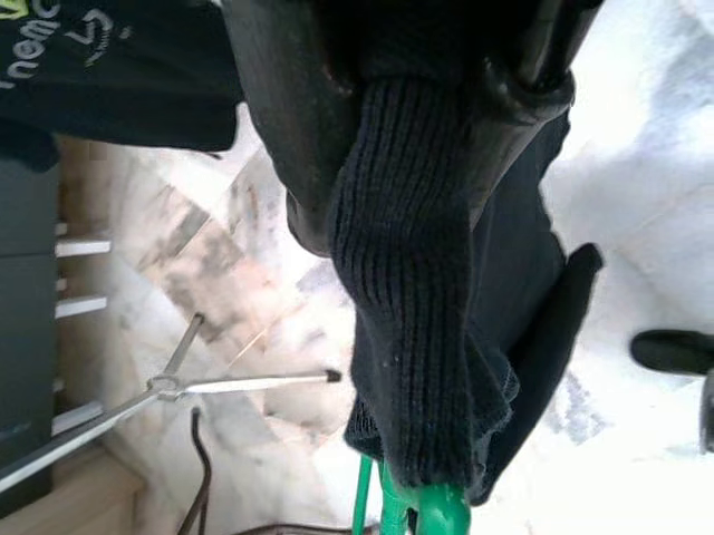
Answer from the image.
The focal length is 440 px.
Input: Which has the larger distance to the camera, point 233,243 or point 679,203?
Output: point 233,243
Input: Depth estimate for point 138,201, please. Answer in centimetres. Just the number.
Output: 120.8
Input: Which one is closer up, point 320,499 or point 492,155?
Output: point 492,155
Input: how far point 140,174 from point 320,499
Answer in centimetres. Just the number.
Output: 96.8
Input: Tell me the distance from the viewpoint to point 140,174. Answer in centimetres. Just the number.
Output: 119.3
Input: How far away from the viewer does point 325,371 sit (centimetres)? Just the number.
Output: 98.0
